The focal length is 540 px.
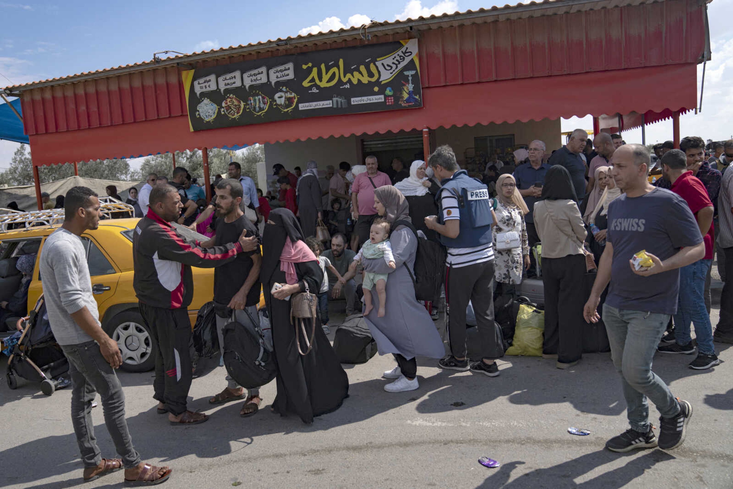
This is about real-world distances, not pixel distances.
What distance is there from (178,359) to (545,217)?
139 inches

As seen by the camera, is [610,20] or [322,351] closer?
[322,351]

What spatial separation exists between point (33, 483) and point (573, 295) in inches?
182

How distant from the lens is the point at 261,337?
451 cm

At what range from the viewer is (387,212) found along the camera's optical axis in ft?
16.1

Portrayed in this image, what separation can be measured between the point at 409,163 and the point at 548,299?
26.5ft

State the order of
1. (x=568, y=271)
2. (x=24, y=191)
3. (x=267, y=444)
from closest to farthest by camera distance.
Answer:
(x=267, y=444) → (x=568, y=271) → (x=24, y=191)

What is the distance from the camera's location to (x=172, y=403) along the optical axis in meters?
4.41

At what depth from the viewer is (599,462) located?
11.2 feet

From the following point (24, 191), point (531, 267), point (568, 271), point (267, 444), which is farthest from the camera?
point (24, 191)

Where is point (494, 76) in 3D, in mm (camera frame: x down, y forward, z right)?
(-2623, 8461, 2001)

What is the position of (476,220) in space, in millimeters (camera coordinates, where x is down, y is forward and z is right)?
(-216, 4777, 971)

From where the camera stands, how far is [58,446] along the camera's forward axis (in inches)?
166

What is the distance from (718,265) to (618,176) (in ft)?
11.9

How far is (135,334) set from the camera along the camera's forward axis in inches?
225

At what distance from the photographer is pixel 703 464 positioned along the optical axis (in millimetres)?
3285

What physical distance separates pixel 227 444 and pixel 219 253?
4.79 feet

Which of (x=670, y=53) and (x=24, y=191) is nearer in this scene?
(x=670, y=53)

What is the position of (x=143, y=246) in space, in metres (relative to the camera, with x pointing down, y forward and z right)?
(0.01, 4.25, -1.75)

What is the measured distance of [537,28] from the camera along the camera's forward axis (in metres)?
8.24

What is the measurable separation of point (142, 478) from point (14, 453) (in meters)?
1.40

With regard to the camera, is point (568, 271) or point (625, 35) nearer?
point (568, 271)

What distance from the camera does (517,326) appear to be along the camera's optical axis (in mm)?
5719
